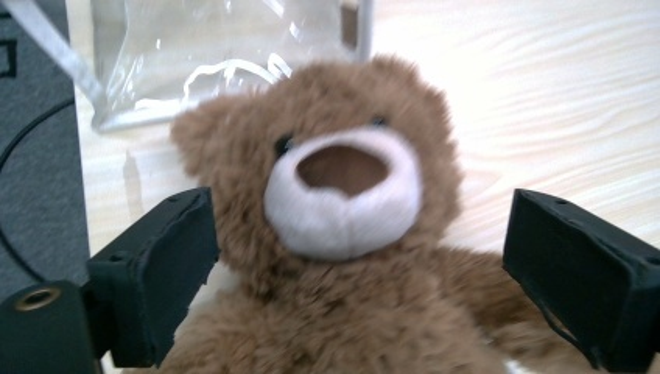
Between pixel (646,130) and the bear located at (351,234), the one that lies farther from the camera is pixel (646,130).
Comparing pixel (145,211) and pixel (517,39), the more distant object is pixel (517,39).
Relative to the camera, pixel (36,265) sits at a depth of 77.6 centimetres.
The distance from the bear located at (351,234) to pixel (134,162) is 16.9 centimetres.
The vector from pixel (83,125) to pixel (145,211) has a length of 8.0 centimetres.
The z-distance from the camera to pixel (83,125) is 23.6 centimetres.
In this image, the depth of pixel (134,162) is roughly 23.3 centimetres.
